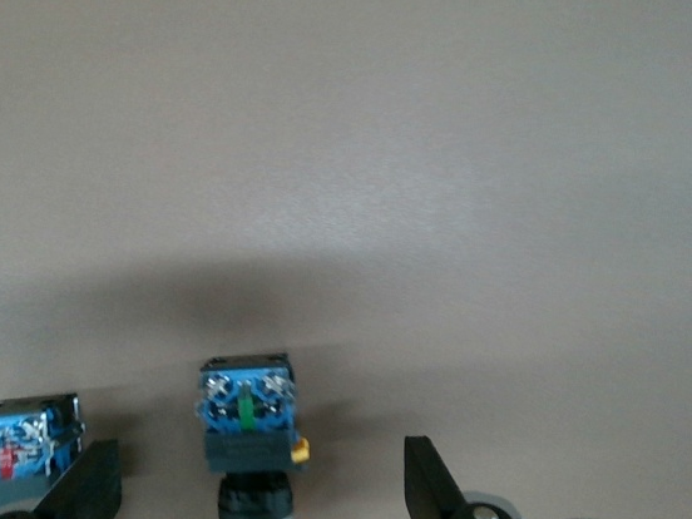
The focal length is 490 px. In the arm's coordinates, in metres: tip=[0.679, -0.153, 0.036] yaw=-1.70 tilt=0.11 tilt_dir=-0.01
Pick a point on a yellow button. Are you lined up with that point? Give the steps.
Yellow button: pixel (251, 463)
Spot straight below the gripper: (265, 429)
Gap right in the picture ≈ -0.005 m
Gap up in the picture ≈ -0.013 m
Picture right, in the arm's axes = (cos(yaw), sin(yaw)) = (cos(-1.70), sin(-1.70)) = (-0.129, -0.992)
Picture up, in the arm's axes = (-sin(yaw), cos(yaw)) = (0.992, -0.129)
Move = gap right × picture right + gap up × picture up = -0.005 × (-0.129, -0.992) + (-0.013) × (0.992, -0.129) = (-0.012, 0.007) m
Goal = tip + move = (0.679, -0.153) + (-0.012, 0.007) = (0.667, -0.146) m
Length of the move = √((-0.012)² + 0.007²) = 0.014 m
Lined up (within 0.02 m)? 0.014 < 0.02, so yes
